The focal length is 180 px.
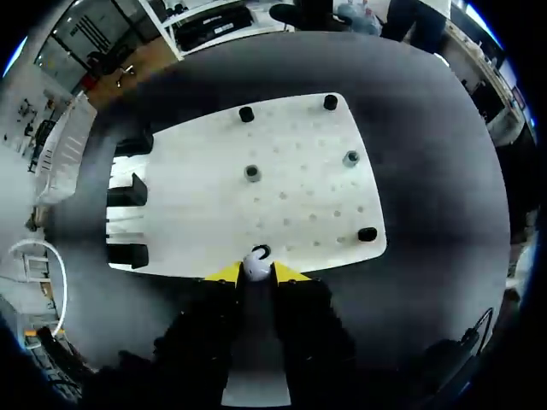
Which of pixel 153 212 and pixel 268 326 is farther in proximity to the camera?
pixel 153 212

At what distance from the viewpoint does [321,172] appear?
0.137 m

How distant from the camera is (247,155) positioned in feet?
0.494

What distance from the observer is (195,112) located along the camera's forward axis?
18.3 centimetres

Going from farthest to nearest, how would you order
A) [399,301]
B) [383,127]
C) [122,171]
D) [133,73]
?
[133,73] > [122,171] > [383,127] > [399,301]

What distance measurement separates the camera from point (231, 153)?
154 millimetres

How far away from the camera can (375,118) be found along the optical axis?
0.147 m

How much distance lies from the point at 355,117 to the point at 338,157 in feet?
0.187

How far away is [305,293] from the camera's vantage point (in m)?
0.077

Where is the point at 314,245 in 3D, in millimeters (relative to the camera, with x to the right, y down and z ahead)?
(38, 34, 127)

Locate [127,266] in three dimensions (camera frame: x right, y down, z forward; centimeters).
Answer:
(-15.1, 7.6, 14.9)

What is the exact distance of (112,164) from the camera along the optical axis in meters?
0.184

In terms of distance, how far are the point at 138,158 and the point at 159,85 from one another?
0.146 m

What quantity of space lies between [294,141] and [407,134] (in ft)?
0.420

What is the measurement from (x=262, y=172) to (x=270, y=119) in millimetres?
54

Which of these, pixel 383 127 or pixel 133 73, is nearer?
pixel 383 127

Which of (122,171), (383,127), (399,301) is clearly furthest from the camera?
(122,171)

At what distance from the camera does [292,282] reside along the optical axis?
0.281ft

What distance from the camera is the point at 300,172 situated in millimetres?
140

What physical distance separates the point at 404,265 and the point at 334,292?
70mm

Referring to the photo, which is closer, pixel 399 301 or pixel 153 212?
pixel 399 301

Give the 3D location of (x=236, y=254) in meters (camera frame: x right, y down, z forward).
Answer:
(-0.021, 0.043, 0.135)

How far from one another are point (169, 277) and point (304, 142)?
0.175 metres
